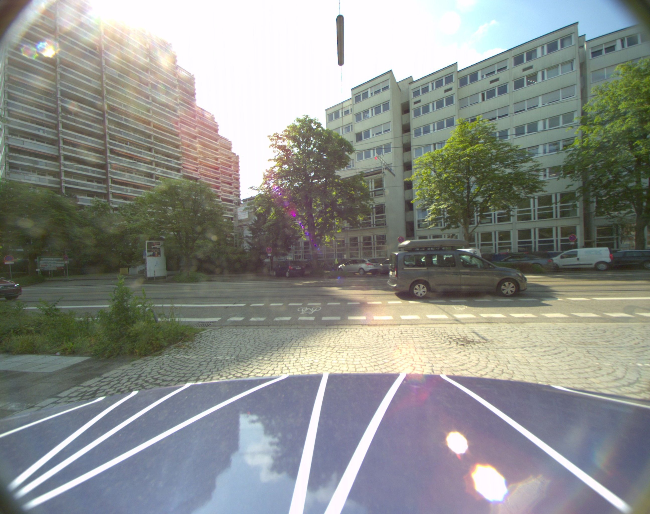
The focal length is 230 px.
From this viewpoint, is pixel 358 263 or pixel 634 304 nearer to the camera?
pixel 634 304

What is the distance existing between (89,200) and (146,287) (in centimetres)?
4063

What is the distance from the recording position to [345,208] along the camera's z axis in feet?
65.4

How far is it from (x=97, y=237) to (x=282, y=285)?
36940 mm

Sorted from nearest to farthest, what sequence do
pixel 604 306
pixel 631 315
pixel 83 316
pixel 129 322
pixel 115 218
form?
1. pixel 129 322
2. pixel 631 315
3. pixel 604 306
4. pixel 83 316
5. pixel 115 218

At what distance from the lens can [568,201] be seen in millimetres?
27539

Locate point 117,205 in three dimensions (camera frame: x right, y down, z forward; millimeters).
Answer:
(-39542, -10262, 43172)

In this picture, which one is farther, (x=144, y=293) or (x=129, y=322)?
(x=144, y=293)

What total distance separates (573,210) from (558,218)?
235cm

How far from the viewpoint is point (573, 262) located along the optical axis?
56.6 feet

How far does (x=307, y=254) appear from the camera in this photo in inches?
1327

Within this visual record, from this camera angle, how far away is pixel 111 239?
115 feet

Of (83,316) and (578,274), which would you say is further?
(578,274)

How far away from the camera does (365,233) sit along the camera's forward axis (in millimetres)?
30515

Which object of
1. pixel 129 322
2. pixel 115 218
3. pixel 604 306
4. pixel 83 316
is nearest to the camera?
pixel 129 322

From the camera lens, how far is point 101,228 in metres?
37.3

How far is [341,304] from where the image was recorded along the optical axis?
8.07 meters

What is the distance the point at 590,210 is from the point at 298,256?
36779 millimetres

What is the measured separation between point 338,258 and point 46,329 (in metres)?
24.1

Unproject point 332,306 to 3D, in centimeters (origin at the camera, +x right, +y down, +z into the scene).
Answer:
(22, 160, 776)

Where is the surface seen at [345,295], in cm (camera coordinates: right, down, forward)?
(78, 146, 926)

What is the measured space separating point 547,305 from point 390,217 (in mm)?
20451

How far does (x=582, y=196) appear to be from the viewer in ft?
70.4
